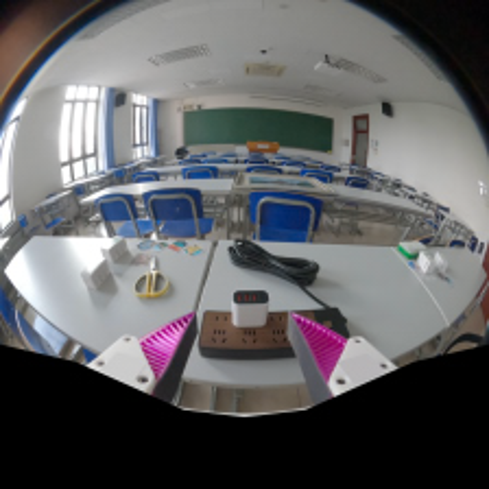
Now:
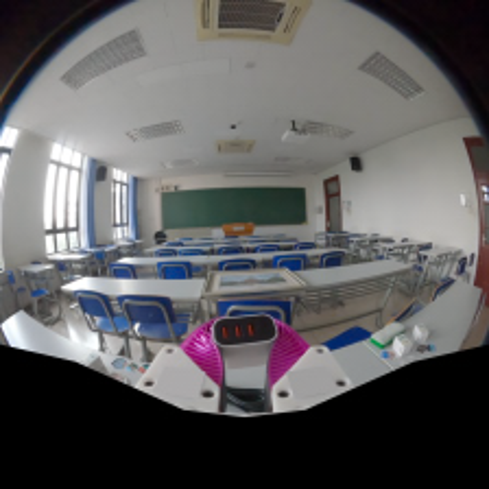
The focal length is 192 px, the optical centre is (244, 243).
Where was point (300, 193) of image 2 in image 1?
[328, 122]
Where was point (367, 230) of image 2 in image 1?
[391, 173]
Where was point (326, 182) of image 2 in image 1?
[355, 118]
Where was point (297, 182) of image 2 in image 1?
[326, 112]
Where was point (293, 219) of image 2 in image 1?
[319, 146]
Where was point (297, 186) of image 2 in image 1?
[326, 116]
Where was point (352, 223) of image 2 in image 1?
[377, 163]
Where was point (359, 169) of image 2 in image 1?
[389, 114]
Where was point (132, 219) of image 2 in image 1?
[152, 138]
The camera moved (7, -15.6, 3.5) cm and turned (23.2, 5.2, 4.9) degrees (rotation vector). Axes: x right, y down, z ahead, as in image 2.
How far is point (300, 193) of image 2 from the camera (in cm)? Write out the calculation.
Match in image 1: (328, 122)
Lens distortion: too large to triangulate
Depth by eye ≈ 709.8 cm
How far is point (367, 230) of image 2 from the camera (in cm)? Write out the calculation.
Match in image 1: (391, 173)
Lens distortion: too large to triangulate
Depth by eye ≈ 442.3 cm
